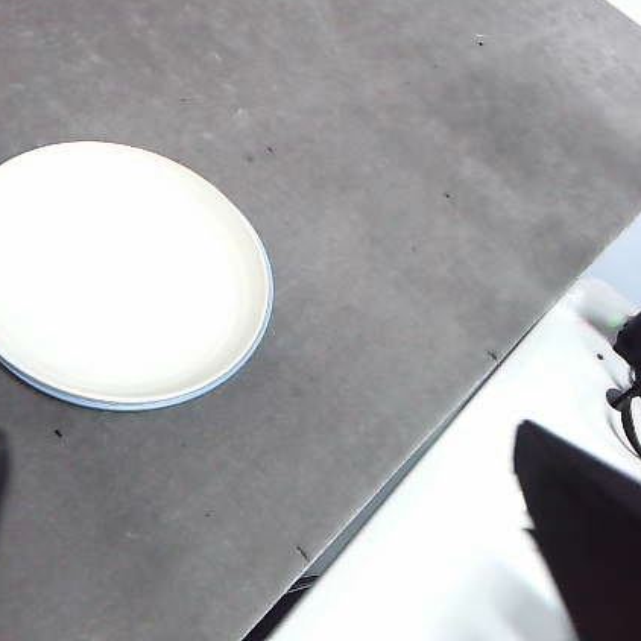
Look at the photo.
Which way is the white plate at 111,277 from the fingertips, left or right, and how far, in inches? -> Left: 4.1 inches
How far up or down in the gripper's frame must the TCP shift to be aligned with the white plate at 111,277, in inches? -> Down: 3.7 inches
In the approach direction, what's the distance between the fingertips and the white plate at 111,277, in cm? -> 33.4 centimeters
